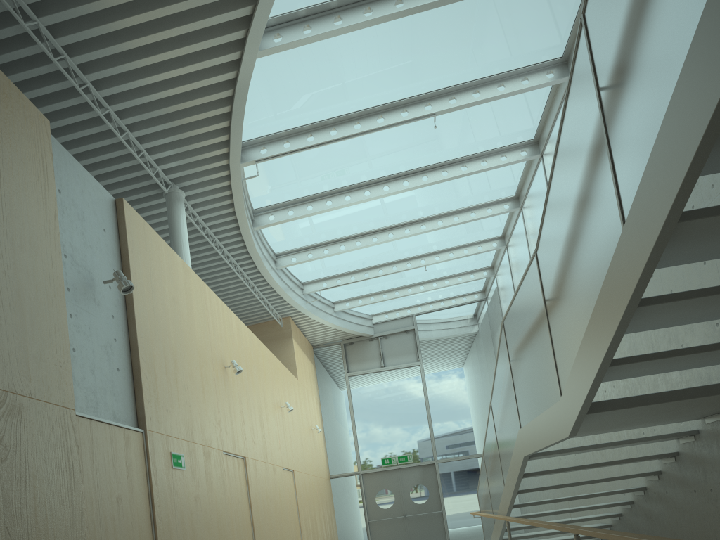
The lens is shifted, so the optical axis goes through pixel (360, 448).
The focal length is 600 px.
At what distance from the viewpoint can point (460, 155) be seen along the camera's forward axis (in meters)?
8.84

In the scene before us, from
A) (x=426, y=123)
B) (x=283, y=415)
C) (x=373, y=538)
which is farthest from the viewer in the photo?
(x=373, y=538)

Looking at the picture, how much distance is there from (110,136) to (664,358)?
5.79m

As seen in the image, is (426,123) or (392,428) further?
(392,428)

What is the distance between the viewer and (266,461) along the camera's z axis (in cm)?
897

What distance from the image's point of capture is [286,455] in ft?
34.4

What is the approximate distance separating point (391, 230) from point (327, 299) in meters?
3.45

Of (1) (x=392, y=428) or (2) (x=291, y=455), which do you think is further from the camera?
(1) (x=392, y=428)

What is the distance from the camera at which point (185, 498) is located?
563 centimetres

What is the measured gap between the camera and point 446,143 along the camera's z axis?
27.7ft

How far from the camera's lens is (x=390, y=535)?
15.4 meters

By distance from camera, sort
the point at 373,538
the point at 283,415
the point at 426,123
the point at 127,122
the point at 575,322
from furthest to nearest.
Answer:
the point at 373,538 > the point at 283,415 > the point at 426,123 > the point at 127,122 > the point at 575,322

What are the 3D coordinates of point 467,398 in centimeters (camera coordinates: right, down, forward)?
(278, -131, 1549)

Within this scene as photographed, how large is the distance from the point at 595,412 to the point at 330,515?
1139cm

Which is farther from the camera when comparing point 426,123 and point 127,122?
point 426,123

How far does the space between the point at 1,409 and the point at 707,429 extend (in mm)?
5286

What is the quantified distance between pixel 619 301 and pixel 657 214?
51 centimetres

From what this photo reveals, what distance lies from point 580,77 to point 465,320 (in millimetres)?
13195

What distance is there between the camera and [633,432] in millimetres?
6837

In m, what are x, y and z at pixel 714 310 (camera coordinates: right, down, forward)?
(1.70, -0.66, 2.87)

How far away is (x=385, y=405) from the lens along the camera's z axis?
15671 millimetres

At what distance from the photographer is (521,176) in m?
9.88

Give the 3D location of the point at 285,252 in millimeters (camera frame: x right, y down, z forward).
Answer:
(-1350, -3568, 10873)
